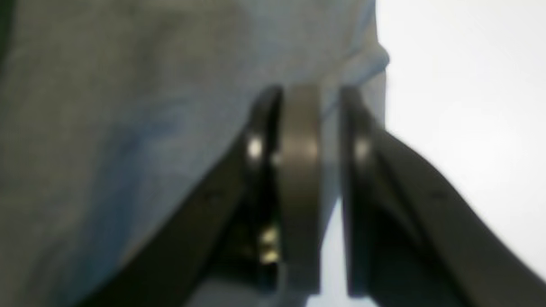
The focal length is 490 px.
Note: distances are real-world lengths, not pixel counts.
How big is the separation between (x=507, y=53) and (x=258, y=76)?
4.96 inches

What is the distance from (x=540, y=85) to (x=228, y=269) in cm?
18.6

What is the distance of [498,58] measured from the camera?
200 mm

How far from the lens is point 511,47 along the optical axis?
0.671 ft

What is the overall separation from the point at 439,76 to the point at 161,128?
0.367 ft

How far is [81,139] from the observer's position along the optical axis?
0.380 ft

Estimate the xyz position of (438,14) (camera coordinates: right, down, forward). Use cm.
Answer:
(6.5, -5.4, 18.9)

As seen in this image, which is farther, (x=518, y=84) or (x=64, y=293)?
(x=518, y=84)

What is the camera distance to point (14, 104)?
113mm

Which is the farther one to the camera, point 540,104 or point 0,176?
point 540,104

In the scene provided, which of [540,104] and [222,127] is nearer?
[222,127]

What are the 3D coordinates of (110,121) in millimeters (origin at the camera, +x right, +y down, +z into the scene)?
(-37, -7, 118)

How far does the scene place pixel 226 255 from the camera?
77 mm

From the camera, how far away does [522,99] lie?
202 millimetres

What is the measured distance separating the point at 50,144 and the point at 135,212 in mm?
24

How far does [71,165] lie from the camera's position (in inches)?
4.51

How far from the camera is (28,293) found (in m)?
0.112
